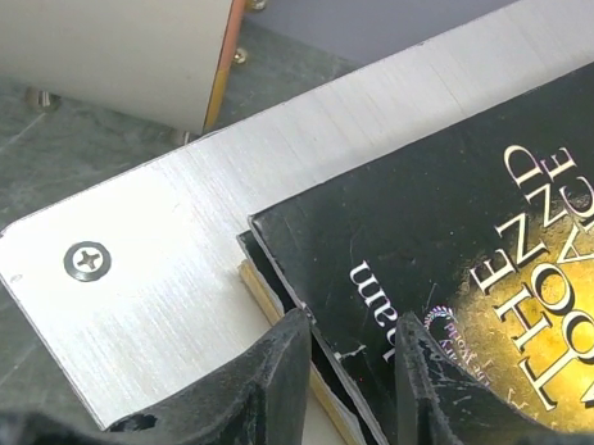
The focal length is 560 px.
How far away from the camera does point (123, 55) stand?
1.354ft

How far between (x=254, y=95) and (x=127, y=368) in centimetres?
49.5

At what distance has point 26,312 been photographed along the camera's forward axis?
15.7cm

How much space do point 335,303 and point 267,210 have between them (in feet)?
0.10

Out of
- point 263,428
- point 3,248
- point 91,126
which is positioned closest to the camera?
point 263,428

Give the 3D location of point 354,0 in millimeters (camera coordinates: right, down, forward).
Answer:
(64, -237, 602)

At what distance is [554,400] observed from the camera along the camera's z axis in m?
0.15

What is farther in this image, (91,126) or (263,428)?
(91,126)

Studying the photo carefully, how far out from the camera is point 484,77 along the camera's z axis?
0.792 feet

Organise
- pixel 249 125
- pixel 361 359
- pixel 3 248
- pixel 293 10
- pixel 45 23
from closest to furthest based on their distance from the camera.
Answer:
1. pixel 361 359
2. pixel 3 248
3. pixel 249 125
4. pixel 45 23
5. pixel 293 10

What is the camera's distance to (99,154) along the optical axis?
0.55 metres

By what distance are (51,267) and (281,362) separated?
8.8 centimetres

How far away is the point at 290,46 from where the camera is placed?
0.66 metres

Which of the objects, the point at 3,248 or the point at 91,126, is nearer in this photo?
the point at 3,248

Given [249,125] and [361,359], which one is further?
[249,125]

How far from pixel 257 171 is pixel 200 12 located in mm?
231

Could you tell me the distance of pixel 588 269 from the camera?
0.17 metres

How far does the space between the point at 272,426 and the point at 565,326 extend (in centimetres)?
11.3

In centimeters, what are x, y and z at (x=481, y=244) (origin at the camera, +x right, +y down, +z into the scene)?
(5.7, 0.7, 16.5)

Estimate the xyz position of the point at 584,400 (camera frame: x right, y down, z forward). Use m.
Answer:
(0.087, 0.054, 0.155)

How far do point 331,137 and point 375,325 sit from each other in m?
0.09

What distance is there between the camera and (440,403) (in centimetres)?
8.0

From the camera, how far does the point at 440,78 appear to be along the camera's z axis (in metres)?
0.23
